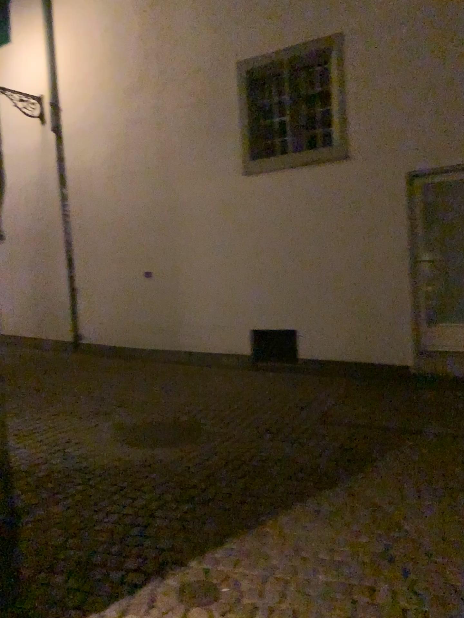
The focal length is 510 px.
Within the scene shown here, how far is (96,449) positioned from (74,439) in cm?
29

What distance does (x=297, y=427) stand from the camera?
4.41 m

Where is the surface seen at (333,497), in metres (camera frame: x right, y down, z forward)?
(0.63, 1.19, 3.15)

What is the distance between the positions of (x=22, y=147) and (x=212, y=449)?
8.34 ft

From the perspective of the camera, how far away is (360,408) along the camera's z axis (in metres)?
4.70

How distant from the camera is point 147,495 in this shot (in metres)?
3.22

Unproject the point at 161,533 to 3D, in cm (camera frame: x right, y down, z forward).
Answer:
(-37, 125, 277)

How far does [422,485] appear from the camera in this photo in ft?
10.7

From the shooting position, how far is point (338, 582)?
7.64 feet

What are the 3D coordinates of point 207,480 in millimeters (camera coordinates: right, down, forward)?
(-154, 1189, 3430)

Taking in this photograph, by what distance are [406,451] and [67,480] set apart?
2.39 metres

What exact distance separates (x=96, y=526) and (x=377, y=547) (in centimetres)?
150

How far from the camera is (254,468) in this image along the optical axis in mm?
3609

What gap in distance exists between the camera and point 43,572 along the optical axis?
2.44 m

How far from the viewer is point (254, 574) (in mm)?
2393

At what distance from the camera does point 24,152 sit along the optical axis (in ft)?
8.96
